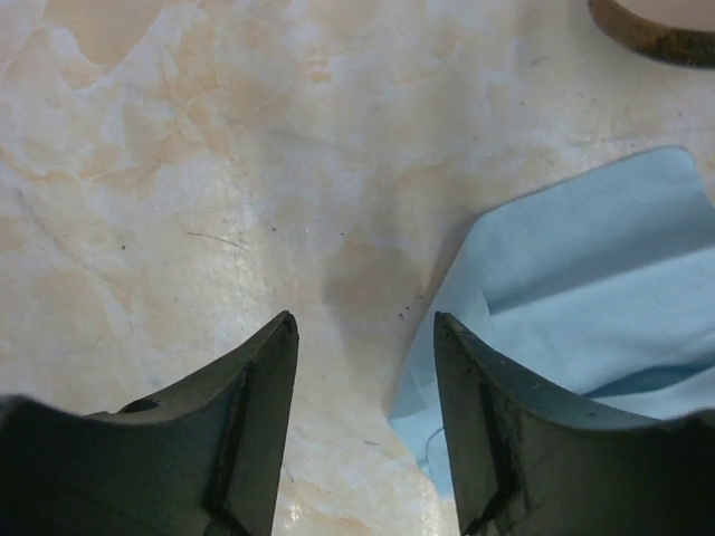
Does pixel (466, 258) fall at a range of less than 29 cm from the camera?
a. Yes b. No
a
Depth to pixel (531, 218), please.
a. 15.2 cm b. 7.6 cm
a
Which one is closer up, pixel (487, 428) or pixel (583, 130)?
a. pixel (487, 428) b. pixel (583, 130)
a
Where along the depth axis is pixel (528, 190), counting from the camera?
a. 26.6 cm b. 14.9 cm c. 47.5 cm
b
